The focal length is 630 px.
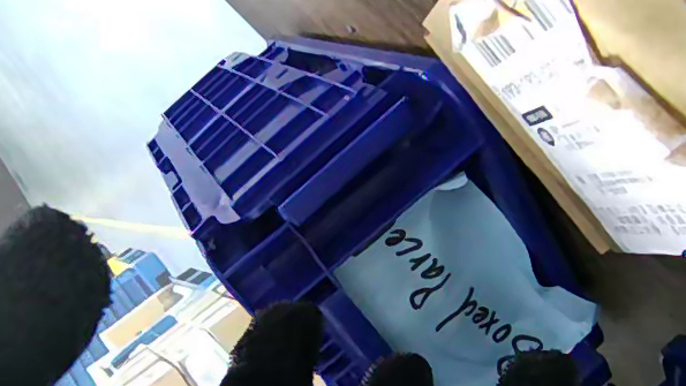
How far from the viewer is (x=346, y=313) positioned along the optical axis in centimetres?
28.3

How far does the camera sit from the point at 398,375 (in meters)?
0.141

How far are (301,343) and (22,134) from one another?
0.737 meters

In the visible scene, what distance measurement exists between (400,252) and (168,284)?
0.371m

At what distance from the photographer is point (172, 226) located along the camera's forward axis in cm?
65.0

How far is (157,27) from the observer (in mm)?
761

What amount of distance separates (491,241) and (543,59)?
0.151 m

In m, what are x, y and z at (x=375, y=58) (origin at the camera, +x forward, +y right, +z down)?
(0.340, 0.016, -0.068)

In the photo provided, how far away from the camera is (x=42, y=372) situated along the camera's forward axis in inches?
2.63

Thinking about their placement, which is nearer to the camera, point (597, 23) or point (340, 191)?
point (597, 23)

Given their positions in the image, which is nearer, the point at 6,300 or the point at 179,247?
the point at 6,300

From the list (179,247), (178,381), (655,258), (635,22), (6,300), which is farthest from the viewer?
(179,247)

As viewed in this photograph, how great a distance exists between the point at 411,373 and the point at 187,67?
645 mm

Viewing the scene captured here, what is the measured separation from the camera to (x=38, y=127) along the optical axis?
758 millimetres

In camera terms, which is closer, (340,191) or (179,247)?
(340,191)

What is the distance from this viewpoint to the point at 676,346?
256 mm

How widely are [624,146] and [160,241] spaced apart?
1.786 ft

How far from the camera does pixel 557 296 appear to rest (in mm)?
325

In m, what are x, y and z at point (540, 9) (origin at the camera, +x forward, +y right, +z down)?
(0.159, 0.047, -0.043)

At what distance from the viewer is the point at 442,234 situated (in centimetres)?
30.3

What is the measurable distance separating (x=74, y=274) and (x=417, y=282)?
0.823 feet

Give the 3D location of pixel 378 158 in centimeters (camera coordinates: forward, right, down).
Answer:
(27.1, 1.5, -1.4)

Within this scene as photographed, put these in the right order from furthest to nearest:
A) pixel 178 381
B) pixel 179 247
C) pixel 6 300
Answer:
1. pixel 179 247
2. pixel 178 381
3. pixel 6 300
